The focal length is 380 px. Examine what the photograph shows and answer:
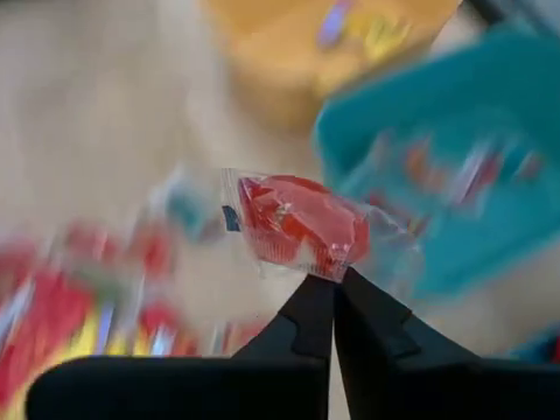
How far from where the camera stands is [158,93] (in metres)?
0.348

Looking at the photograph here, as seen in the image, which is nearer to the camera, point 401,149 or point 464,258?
point 464,258

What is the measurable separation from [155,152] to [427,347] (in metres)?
0.301

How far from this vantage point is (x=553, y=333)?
23.9 cm

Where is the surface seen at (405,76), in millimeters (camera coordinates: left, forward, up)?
(-86, 256, 92)

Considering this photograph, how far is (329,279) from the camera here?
93mm

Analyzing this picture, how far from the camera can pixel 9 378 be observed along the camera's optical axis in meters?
0.243

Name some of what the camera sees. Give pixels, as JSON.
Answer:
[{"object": "small clear-wrapped red candy", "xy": [301, 228]}]

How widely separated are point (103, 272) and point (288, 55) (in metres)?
0.251

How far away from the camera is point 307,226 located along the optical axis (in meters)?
0.114

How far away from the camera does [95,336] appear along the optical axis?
252 mm

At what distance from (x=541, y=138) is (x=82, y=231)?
0.369m

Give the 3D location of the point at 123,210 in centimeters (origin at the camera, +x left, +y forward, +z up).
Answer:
(12.2, 29.8, 0.0)

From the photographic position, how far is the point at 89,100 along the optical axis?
0.347m

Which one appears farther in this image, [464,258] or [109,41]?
[109,41]

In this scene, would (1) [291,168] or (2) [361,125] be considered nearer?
(2) [361,125]

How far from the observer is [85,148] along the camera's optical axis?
0.327m

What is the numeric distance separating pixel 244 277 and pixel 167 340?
0.219 ft
